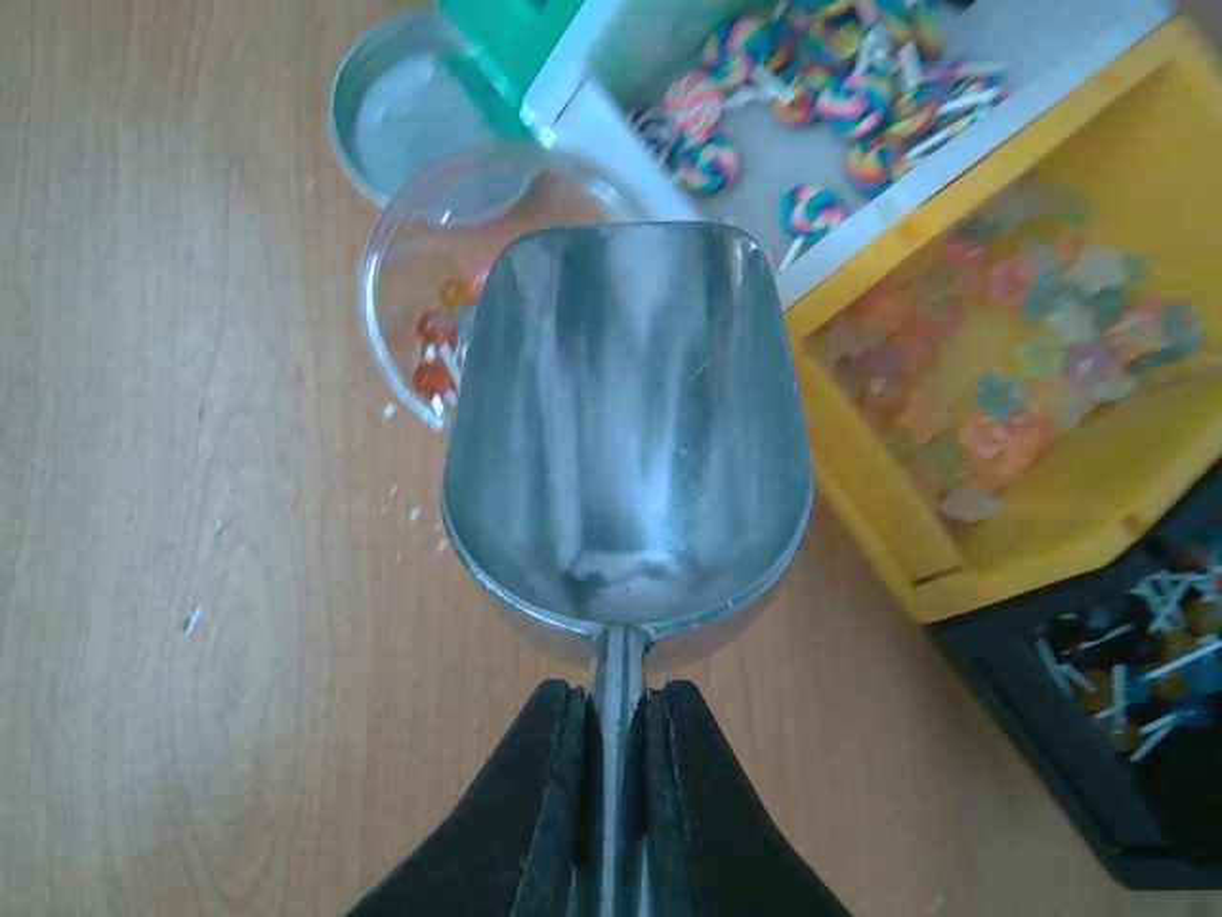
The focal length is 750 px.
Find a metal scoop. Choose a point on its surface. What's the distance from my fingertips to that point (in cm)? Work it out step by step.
Where the fingertips would meet: pixel (620, 722), depth ≈ 9.5 cm
Metal scoop: pixel (621, 440), depth ≈ 11.6 cm
Ahead = object depth - fingertip depth = 11.6 - 9.5 = 2.1 cm
Right of the fingertips ≈ 0.0 cm
Down from the fingertips ≈ -3.6 cm
Total distance = √(ahead² + right² + down²) = √(2.1² + 0.0² + (-3.6)²) = 4.2 cm
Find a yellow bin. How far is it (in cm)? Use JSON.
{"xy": [863, 501], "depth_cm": 26.6}
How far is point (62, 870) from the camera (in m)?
0.27
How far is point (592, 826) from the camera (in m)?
0.08
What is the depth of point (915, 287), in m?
0.30
